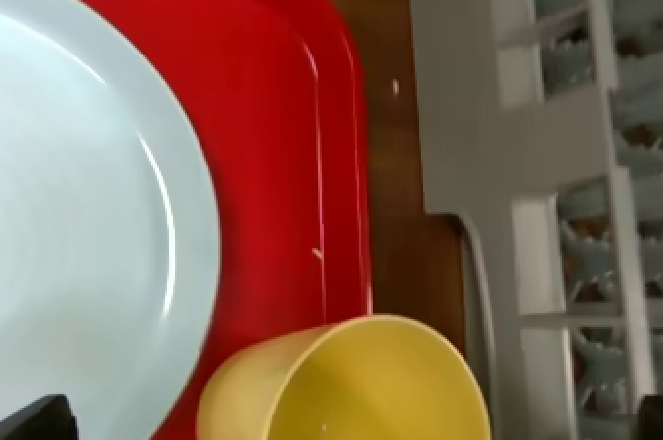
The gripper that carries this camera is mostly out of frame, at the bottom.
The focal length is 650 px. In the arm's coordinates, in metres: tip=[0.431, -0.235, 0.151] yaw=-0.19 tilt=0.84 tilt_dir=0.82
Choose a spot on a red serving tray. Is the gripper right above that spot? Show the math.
Red serving tray: at (215, 8)
Where the gripper would land: (141, 382)
Gap right in the picture ≈ 0.019 m
Gap up in the picture ≈ 0.146 m
Picture right, in the arm's axes = (cos(yaw), sin(yaw)) = (cos(-0.19), sin(-0.19)) = (0.982, -0.189)
Picture up, in the arm's axes = (-sin(yaw), cos(yaw)) = (0.189, 0.982)
Move = gap right × picture right + gap up × picture up = 0.019 × (0.982, -0.189) + 0.146 × (0.189, 0.982) = (0.046, 0.140) m
Goal = tip + move = (0.431, -0.235) + (0.046, 0.140) = (0.477, -0.095) m
Length of the move = √(0.046² + 0.140²) = 0.147 m
Lined up (within 0.02 m)? 0.147 ≥ 0.02, so no
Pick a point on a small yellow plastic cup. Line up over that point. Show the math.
Small yellow plastic cup: at (344, 431)
Where the gripper would land: (141, 382)
Gap right in the picture ≈ 0.072 m
Gap up in the picture ≈ -0.018 m
Picture right, in the arm's axes = (cos(yaw), sin(yaw)) = (cos(-0.19), sin(-0.19)) = (0.982, -0.189)
Picture up, in the arm's axes = (-sin(yaw), cos(yaw)) = (0.189, 0.982)
Move = gap right × picture right + gap up × picture up = 0.072 × (0.982, -0.189) + (-0.018) × (0.189, 0.982) = (0.067, -0.031) m
Goal = tip + move = (0.431, -0.235) + (0.067, -0.031) = (0.498, -0.266) m
Length of the move = √(0.067² + (-0.031)²) = 0.074 m
Lined up before the move (within 0.02 m)? 0.074 ≥ 0.02, so no
